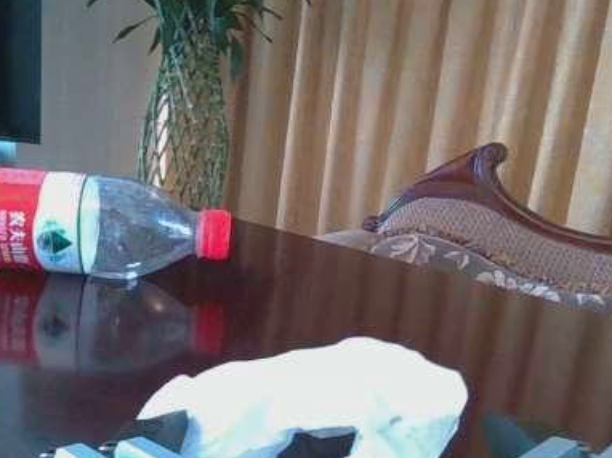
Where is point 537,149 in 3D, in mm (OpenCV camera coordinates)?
(774, -263, 2119)

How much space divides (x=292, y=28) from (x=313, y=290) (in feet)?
7.735

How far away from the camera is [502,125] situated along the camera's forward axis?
215.0cm

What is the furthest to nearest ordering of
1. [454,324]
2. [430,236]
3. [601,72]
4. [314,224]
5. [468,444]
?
[314,224], [601,72], [430,236], [454,324], [468,444]

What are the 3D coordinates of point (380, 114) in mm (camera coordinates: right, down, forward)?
(287, -438, 2454)

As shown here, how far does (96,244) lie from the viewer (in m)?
0.379

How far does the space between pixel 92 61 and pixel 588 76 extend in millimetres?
1926

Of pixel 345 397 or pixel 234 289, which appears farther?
pixel 234 289

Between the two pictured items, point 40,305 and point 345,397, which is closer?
point 345,397

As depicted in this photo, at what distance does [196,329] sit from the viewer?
0.326 m

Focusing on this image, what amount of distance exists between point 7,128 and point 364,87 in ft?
4.320

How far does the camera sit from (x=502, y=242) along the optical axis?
5.236 ft

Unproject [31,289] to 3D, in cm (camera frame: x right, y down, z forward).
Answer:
(-15.9, 3.5, 36.1)

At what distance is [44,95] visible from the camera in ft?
8.354

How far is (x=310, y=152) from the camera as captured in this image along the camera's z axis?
2.642 meters

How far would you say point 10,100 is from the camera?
223.1 centimetres

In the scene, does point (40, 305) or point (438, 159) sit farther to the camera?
point (438, 159)

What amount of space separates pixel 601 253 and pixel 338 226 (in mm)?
1211

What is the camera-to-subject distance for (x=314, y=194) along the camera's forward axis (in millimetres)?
2657

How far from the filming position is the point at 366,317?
0.371 metres

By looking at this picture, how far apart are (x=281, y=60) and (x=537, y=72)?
3.423ft

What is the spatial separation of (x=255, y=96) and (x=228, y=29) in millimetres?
706

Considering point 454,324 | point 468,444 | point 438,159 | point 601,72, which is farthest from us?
point 438,159
